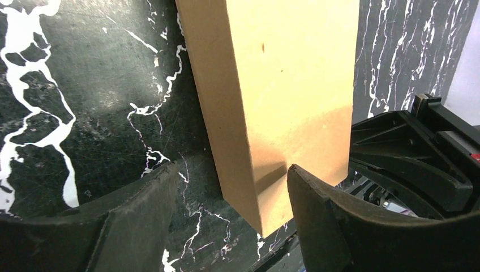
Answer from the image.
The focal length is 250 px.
forward fingertip travel left to the cardboard at pixel (x=270, y=47): 2.3 cm.
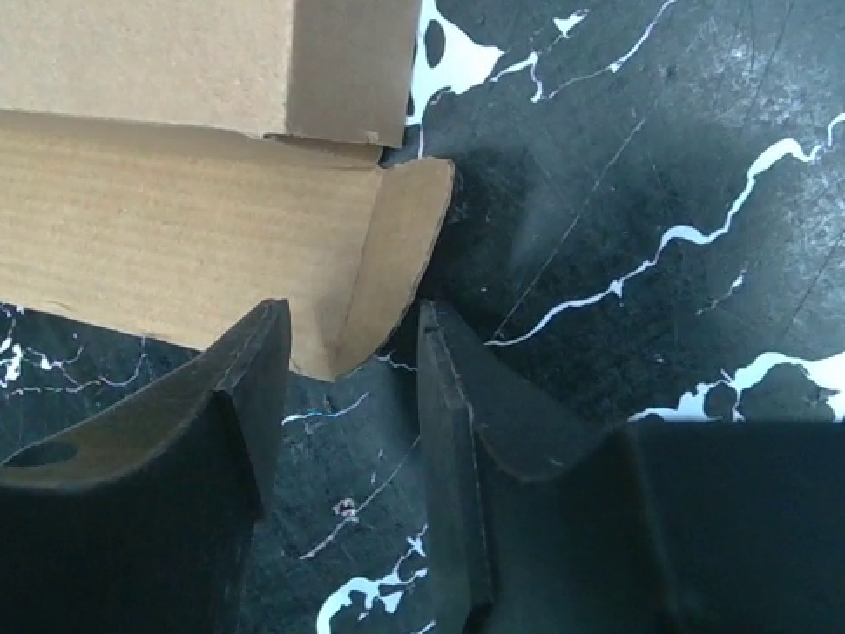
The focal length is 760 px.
forward fingertip travel left to the box at pixel (x=46, y=14): 3.9 cm.
